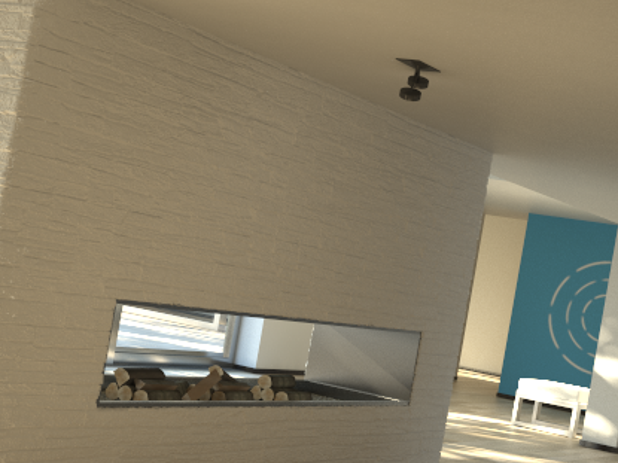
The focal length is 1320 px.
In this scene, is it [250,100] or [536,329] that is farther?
[536,329]

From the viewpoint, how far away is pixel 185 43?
5.11m

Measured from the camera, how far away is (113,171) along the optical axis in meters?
4.86

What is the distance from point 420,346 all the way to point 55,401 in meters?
2.83

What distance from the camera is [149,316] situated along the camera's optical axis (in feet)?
39.5

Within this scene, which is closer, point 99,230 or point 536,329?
point 99,230

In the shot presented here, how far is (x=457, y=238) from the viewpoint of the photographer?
7.37 metres

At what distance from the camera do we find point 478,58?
469 centimetres

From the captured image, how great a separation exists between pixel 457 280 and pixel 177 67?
285 centimetres

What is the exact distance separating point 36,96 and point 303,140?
1.64m

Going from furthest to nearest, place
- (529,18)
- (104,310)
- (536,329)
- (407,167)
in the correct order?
(536,329) → (407,167) → (104,310) → (529,18)

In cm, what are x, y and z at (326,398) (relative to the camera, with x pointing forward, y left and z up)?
(732, -10, -93)

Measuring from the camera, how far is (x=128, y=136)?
4.90 meters

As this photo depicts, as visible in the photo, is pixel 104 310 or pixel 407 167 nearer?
pixel 104 310

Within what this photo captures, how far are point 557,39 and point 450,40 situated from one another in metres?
0.47

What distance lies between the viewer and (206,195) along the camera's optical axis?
5346mm

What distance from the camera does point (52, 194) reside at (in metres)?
4.62

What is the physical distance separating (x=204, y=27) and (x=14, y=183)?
1.07m

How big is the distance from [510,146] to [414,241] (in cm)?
77

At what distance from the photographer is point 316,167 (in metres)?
6.02

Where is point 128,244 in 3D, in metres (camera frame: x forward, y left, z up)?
(4.98, 0.67, -0.05)

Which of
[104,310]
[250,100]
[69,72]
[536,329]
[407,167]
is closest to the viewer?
[69,72]

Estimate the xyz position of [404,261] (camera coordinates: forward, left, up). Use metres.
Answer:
(6.86, -0.50, -0.16)
